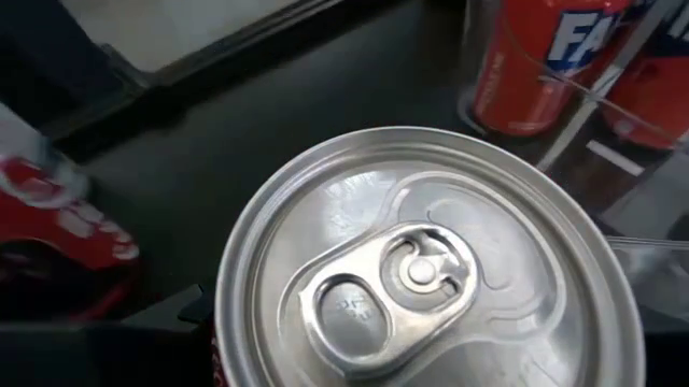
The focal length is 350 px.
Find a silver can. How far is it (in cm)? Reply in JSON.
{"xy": [508, 288], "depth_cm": 5.2}
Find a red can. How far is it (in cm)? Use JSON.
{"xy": [551, 32], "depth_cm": 19.2}
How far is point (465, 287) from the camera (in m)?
0.050
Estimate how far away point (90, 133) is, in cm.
29.0
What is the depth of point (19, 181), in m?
0.151
